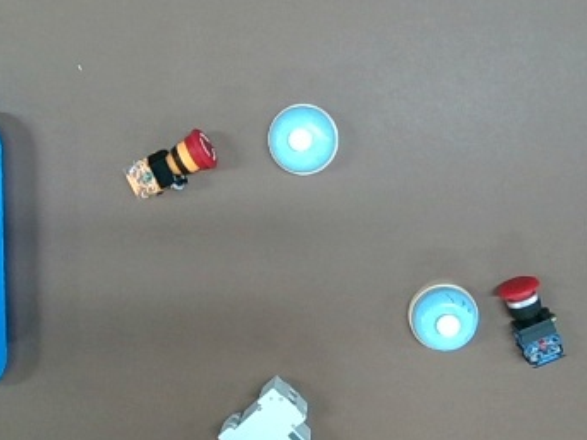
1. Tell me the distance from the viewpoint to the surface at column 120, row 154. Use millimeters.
624mm
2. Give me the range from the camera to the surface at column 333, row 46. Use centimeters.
59.9cm
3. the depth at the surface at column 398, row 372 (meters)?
0.627m
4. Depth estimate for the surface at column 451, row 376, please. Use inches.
24.5in
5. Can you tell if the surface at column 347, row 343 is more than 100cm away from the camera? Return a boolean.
false
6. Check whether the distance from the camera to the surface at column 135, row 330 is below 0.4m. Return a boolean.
false
